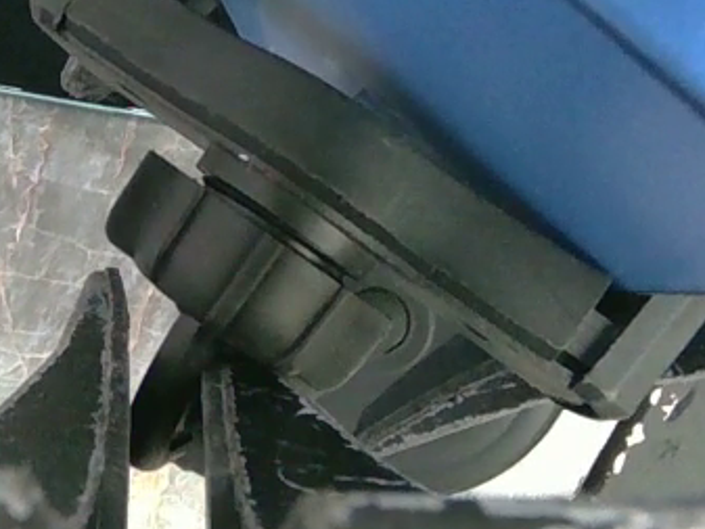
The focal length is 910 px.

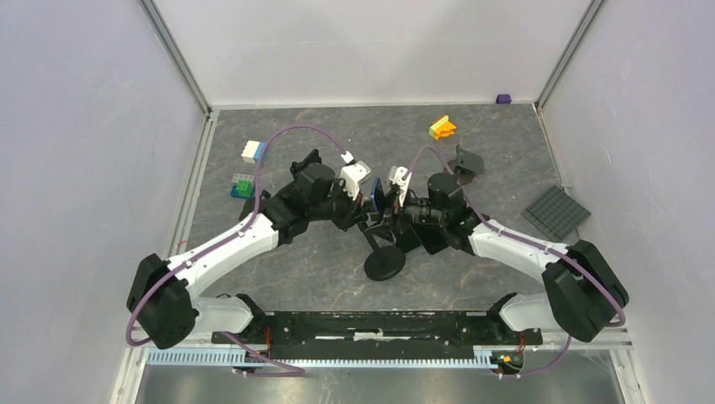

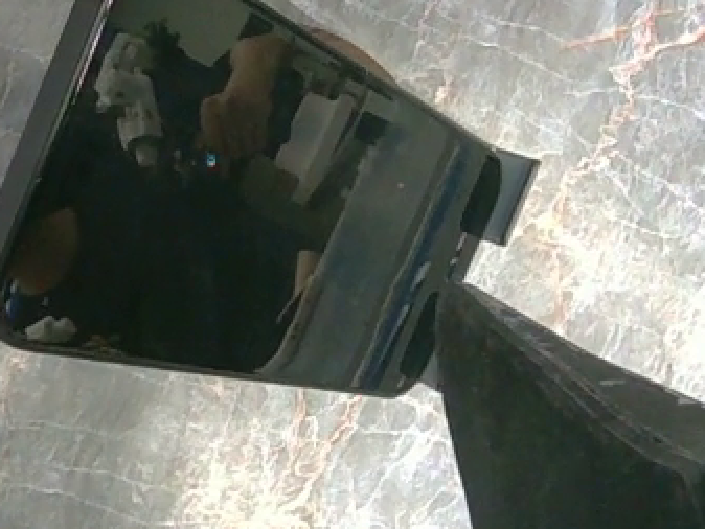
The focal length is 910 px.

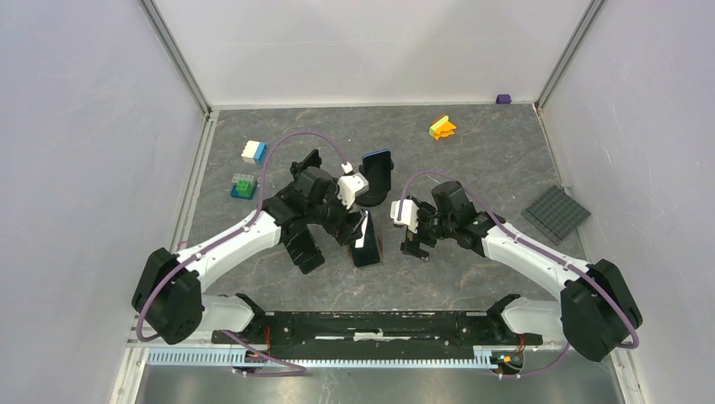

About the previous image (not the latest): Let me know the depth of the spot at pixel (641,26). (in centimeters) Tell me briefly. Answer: Depth: 28.4 cm.
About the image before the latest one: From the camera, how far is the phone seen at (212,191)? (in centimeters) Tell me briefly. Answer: Its depth is about 16.7 cm.
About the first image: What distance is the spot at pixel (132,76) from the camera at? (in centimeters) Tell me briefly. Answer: It's 10.6 cm away.
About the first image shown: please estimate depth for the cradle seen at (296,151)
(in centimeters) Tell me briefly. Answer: That's 10.0 cm.
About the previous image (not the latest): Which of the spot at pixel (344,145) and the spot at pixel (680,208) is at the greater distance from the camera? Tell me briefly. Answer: The spot at pixel (680,208) is the farther one.
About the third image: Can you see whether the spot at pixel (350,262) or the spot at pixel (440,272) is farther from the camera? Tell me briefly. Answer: The spot at pixel (440,272) is deeper.
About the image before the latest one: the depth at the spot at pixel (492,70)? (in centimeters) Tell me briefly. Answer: The depth is 27.2 cm.
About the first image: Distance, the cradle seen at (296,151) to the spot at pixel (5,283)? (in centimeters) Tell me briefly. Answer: Roughly 21.0 cm in a straight line.
